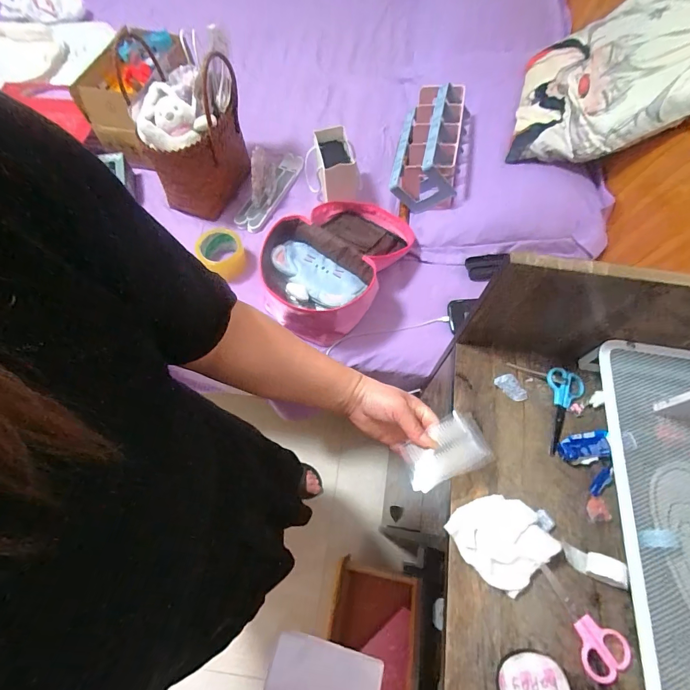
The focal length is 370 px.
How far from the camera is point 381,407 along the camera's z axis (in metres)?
0.438

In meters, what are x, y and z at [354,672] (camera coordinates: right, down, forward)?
(0.008, 0.290, 0.328)

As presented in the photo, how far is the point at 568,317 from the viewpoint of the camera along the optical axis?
1.430ft

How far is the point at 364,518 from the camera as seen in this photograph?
1209 millimetres

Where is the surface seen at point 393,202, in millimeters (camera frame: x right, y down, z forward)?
(120, -353, 919)

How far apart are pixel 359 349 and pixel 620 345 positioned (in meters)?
0.433

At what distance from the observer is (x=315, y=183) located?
36.02 inches

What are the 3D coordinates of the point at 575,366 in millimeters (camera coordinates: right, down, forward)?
(322, 30, 518)

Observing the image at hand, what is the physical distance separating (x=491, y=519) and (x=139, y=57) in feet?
4.040

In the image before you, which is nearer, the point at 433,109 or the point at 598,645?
the point at 598,645

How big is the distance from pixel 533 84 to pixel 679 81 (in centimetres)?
34.6

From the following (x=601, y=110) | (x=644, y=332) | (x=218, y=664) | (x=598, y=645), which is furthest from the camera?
(x=218, y=664)

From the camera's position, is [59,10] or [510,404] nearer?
[510,404]

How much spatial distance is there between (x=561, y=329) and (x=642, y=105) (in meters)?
0.538

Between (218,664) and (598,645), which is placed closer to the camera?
(598,645)

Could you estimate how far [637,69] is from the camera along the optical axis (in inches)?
26.15

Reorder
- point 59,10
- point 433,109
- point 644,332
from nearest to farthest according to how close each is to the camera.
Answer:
point 644,332 → point 433,109 → point 59,10

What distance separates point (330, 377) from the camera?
17.11 inches

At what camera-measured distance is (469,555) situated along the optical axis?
41.0 centimetres

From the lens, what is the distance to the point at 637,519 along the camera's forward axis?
16.68 inches

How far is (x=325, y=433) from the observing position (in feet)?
4.260

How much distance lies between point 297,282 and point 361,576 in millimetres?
774

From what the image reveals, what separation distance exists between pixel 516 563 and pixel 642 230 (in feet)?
2.198
